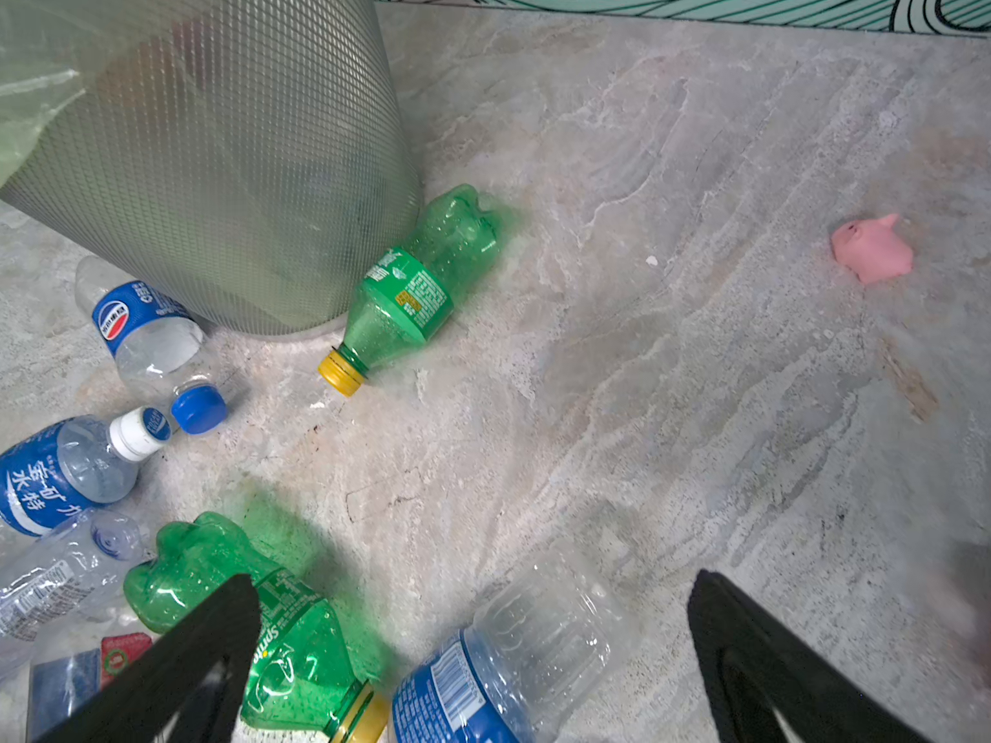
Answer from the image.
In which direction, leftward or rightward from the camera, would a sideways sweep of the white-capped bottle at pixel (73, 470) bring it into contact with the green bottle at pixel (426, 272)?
Rightward.
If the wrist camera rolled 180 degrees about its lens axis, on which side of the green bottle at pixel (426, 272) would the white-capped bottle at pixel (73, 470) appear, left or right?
Right.
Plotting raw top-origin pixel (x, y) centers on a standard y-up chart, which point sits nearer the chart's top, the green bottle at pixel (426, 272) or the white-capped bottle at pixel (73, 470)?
The white-capped bottle.
